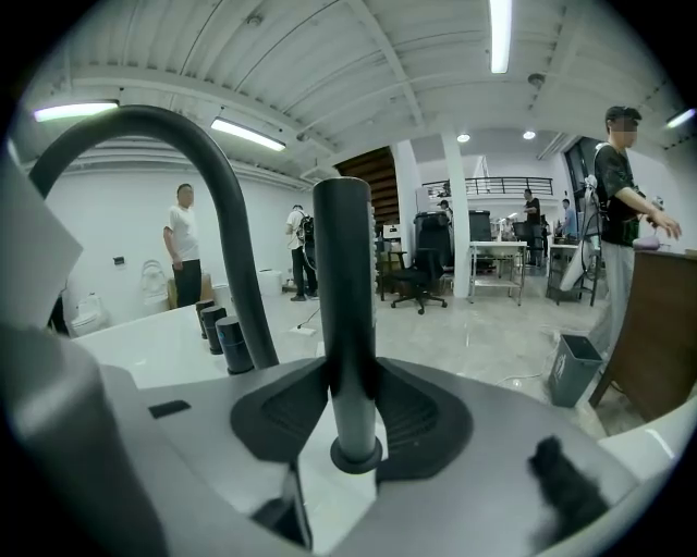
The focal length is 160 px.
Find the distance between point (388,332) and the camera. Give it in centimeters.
Roughly 149.4 centimeters from the viewpoint.

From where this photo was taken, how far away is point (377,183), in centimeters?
It's about 368.6 centimeters away.

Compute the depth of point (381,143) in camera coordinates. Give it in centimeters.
The camera is 244.9 centimeters from point (381,143).

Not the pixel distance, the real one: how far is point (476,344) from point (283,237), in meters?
Best guess: 4.190 meters.

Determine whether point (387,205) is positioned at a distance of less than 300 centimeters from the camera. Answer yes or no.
no

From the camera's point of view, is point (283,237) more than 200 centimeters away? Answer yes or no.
yes

